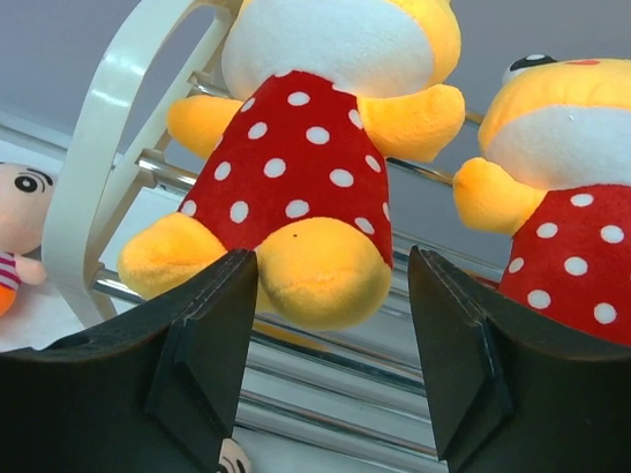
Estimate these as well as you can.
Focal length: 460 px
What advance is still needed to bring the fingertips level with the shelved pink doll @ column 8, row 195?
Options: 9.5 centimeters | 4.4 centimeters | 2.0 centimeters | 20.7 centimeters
20.7 centimeters
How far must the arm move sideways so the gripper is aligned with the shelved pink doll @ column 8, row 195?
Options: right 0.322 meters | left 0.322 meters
left 0.322 meters
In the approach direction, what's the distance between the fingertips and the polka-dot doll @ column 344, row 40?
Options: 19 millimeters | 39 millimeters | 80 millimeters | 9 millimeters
80 millimeters
